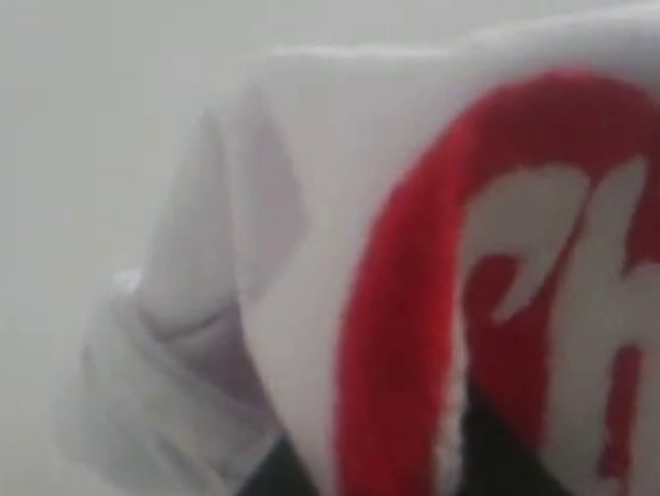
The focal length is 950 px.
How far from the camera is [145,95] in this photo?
22.42 inches

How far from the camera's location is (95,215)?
57.6cm

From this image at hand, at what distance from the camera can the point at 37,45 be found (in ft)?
1.813

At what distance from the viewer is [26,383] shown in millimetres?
591

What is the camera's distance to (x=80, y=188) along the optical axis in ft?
1.873

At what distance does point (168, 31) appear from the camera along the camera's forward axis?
57.2 centimetres

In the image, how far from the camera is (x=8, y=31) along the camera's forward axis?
0.545 metres

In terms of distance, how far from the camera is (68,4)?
0.553m

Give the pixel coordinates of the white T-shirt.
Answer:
(352, 176)
